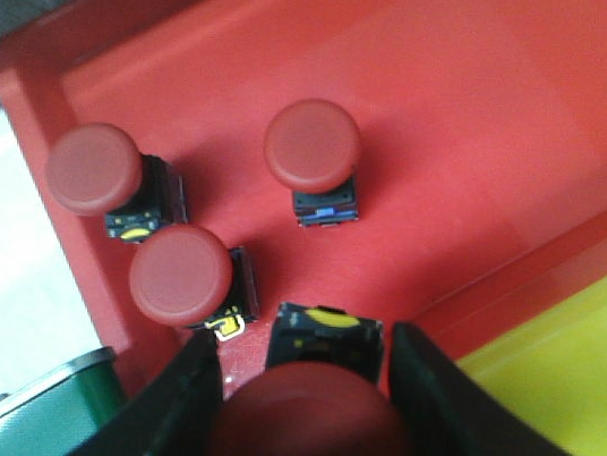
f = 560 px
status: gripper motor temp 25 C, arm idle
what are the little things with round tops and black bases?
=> red push buttons
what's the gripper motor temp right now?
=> The gripper motor is at 25 C.
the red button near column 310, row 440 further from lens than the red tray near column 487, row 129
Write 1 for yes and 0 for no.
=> 0
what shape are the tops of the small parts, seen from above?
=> They're round, like discs.
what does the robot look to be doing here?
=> picking up small parts
